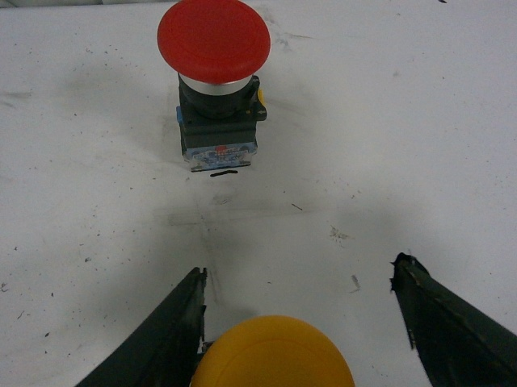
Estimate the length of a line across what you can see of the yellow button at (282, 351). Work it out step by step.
Physical span ≈ 3.2 cm
Edges: (207, 351), (339, 351)
Span in the image = 339 − 207 = 132 px
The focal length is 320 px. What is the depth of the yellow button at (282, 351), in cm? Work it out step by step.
Depth = focal length × physical span ÷ span in the image = 320 × 3.2 ÷ 132 = 7.8 cm
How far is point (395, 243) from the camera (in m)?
0.17
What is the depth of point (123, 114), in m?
0.18
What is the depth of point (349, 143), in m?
0.19
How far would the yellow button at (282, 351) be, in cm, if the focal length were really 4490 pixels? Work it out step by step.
Depth = focal length × physical span ÷ span in the image = 4490 × 3.2 ÷ 132 = 108.8 cm
